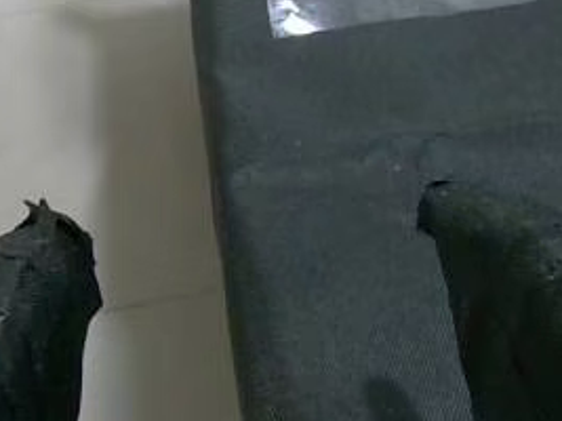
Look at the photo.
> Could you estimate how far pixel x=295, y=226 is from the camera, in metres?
Close to 0.157 metres.
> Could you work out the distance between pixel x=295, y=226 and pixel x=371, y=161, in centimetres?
The distance is about 2.0 centimetres.
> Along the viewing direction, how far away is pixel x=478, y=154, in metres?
Around 0.162 metres.
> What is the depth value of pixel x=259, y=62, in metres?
I'd say 0.179 metres.
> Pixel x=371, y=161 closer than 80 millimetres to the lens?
Nope.
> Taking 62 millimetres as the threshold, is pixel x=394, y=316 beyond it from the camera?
Yep.
